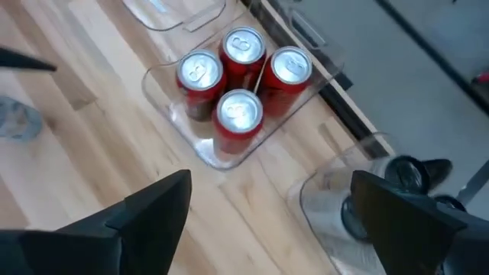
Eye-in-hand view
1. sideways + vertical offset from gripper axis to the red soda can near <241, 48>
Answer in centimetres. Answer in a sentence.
To line the gripper up with the red soda can near <241, 48> in its own frame, it should move 2.1 cm left and 5.3 cm up.
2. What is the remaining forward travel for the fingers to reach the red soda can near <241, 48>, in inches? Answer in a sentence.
The axial distance from the jaws to the red soda can near <241, 48> is 9.1 in.
